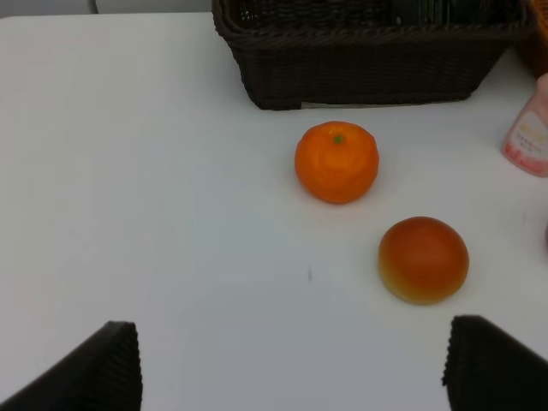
- the pink bottle @ [526, 143] L-R distance from jaws: 20.6 centimeters to the right
- the dark brown basket @ [330, 51] L-R distance from jaws: 4.2 centimeters to the right
- camera-to-pink bottle @ [526, 143] distance: 44.0 centimeters
